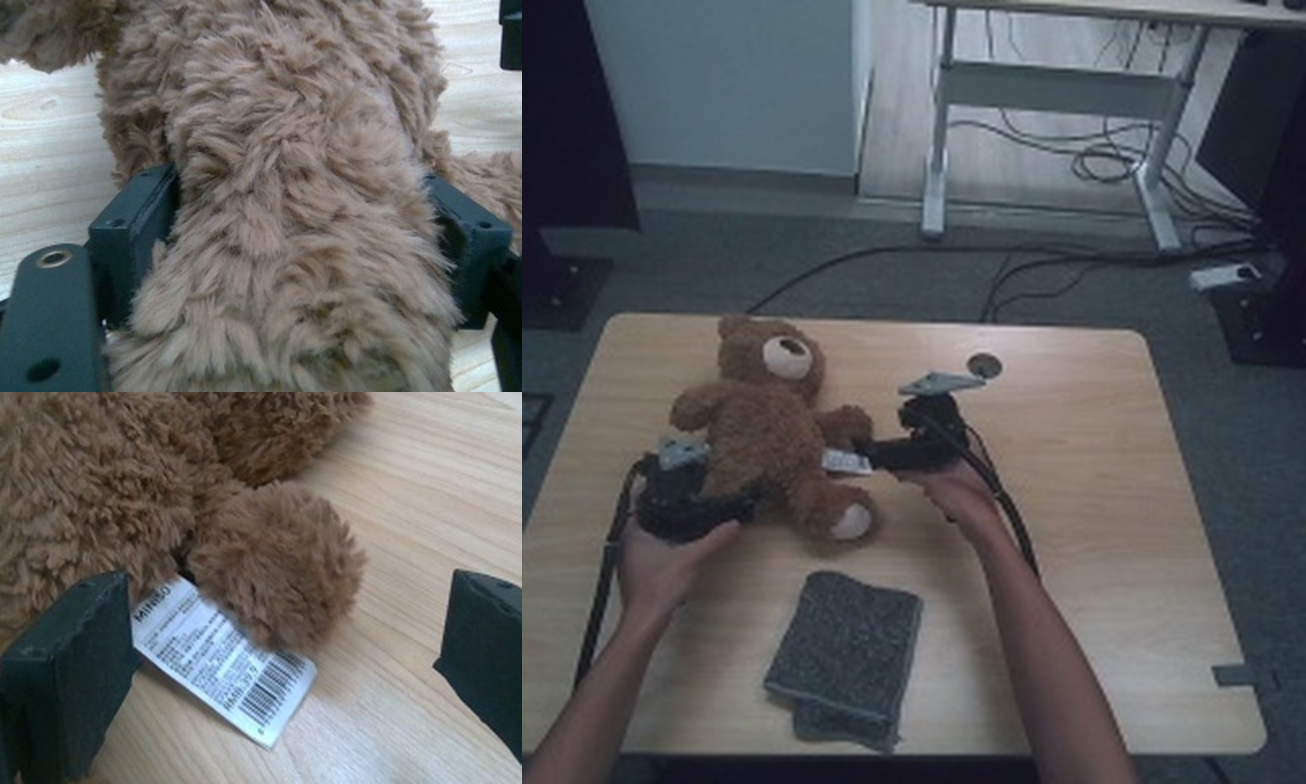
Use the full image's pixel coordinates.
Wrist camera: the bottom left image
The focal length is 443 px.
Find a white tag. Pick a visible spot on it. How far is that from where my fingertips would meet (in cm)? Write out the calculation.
Where the fingertips would meet: pixel (284, 595), depth ≈ 11.2 cm
White tag: pixel (226, 656), depth ≈ 16.6 cm
Ahead = object depth - fingertip depth = 16.6 - 11.2 = 5.4 cm
Right of the fingertips ≈ -1.7 cm
Down from the fingertips ≈ 2.6 cm
Total distance = √(ahead² + right² + down²) = √(5.4² + (-1.7)² + 2.6²) = 6.2 cm
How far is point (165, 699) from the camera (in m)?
0.17
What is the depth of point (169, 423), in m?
0.17
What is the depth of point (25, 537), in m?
0.13
